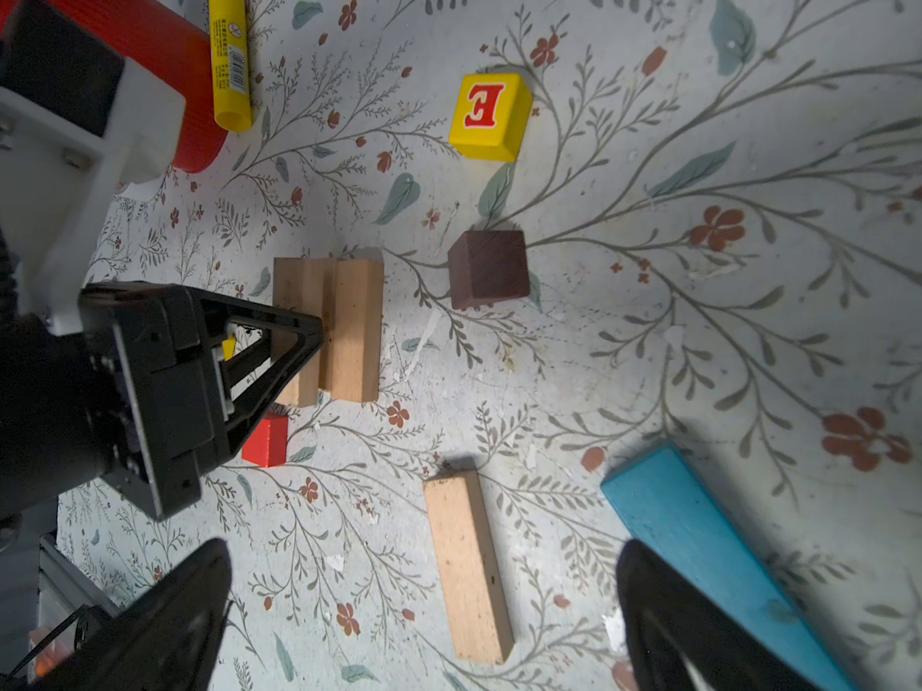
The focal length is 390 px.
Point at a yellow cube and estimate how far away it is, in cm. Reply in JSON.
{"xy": [496, 99], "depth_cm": 17.0}
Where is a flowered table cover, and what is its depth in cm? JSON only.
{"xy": [747, 191], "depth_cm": 13.7}
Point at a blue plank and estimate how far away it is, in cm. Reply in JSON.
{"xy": [670, 514], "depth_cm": 13.6}
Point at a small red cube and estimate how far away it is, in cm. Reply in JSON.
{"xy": [265, 449], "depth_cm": 25.8}
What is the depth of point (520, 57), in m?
0.185
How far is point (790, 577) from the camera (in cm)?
12.9
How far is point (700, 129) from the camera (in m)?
0.145
